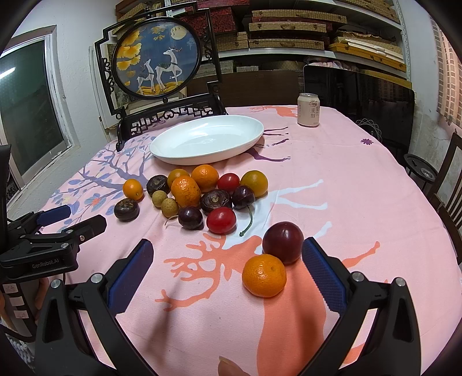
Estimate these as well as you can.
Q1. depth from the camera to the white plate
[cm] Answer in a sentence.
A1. I'd say 41.9 centimetres.

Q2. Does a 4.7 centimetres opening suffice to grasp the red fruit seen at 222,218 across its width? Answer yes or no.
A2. Yes

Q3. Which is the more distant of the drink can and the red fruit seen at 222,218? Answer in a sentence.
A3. The drink can is the farther one.

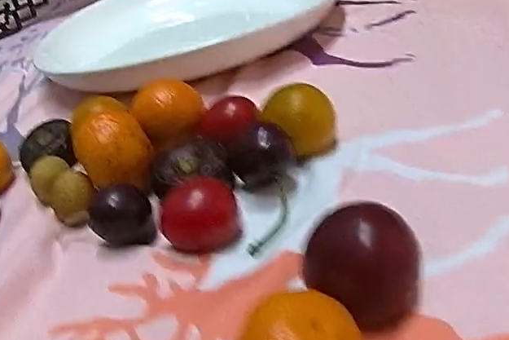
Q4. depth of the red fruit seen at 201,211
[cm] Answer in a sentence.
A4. I'd say 19.6 centimetres.

